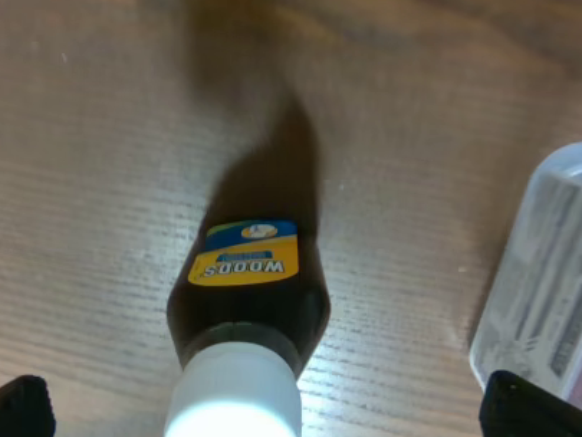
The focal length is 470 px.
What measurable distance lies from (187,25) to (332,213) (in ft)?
0.30

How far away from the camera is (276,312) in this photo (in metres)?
0.13

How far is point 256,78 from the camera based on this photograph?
0.18 metres

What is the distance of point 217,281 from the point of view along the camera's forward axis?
13.8cm

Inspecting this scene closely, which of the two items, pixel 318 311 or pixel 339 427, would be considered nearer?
pixel 318 311

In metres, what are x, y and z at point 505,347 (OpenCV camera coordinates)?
(0.083, 0.050, 0.187)

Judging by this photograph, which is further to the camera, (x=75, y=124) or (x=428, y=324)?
(x=428, y=324)

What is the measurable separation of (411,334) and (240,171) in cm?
10.9

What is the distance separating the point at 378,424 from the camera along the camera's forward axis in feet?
0.77

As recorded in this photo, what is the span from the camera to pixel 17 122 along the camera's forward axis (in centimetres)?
18.1

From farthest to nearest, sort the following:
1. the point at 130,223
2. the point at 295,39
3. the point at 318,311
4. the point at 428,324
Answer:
the point at 428,324 → the point at 130,223 → the point at 295,39 → the point at 318,311

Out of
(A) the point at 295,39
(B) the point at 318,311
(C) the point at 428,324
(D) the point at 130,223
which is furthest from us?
(C) the point at 428,324

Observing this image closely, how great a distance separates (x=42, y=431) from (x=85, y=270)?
124 mm

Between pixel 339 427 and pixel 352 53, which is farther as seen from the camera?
pixel 339 427

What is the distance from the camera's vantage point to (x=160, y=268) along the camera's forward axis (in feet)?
0.67

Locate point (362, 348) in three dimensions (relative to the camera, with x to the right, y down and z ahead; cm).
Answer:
(3.3, 6.1, 22.0)

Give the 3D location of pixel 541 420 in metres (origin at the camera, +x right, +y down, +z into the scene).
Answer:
(0.040, 0.033, 0.078)

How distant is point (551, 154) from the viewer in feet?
0.63

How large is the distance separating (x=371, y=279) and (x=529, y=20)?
0.12 meters

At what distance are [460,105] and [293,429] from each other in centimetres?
14.1

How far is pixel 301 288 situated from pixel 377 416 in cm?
13.0

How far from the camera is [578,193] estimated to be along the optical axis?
0.533 ft

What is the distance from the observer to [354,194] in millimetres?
196
